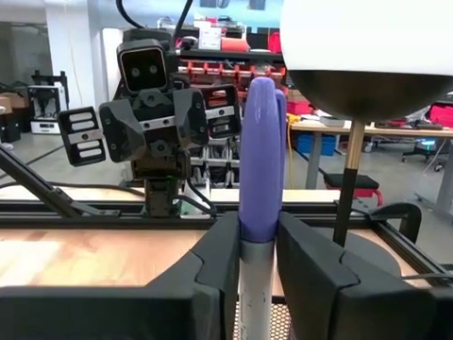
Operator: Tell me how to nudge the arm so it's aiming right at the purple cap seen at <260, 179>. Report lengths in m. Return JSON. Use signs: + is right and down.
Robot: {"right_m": 0.000, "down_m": -0.020}
